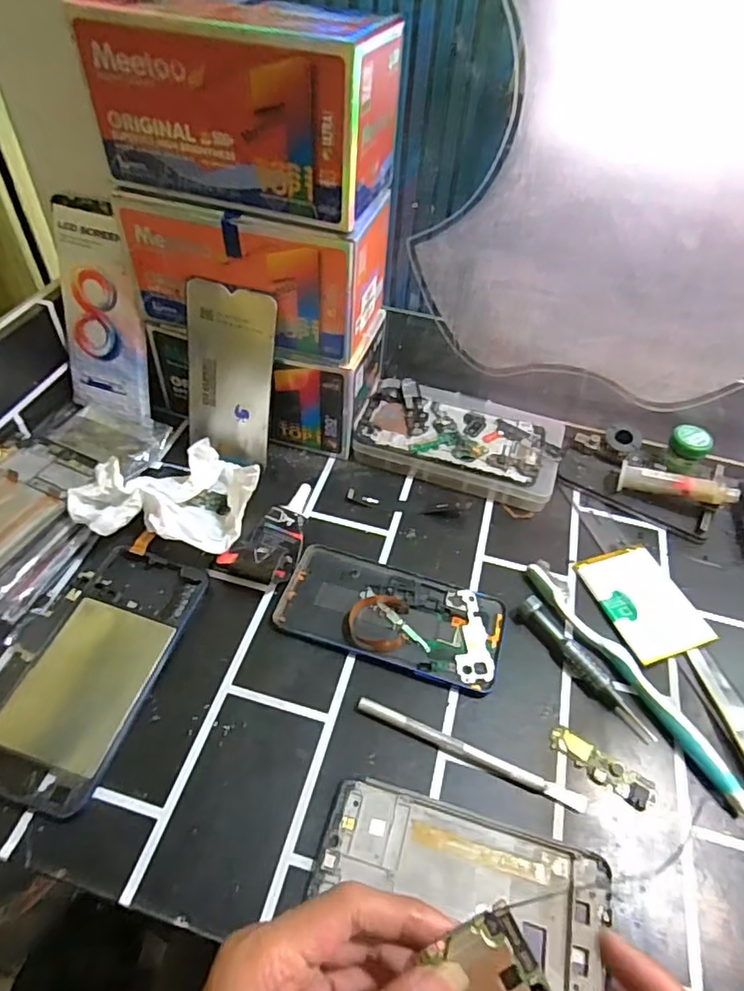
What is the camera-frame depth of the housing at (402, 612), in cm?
40.0
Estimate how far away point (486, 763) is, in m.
0.335
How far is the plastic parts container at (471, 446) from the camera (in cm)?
50.3
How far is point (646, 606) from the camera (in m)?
0.412
